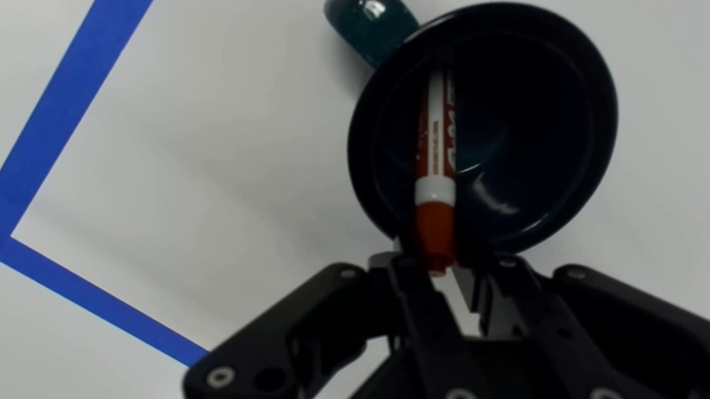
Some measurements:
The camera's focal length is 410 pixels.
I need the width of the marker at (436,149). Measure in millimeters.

That'd be about 16 mm.

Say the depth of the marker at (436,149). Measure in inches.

Close to 7 in.

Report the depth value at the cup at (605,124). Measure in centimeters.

16 cm, roughly.

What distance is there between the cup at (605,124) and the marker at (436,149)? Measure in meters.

I get 0.07 m.

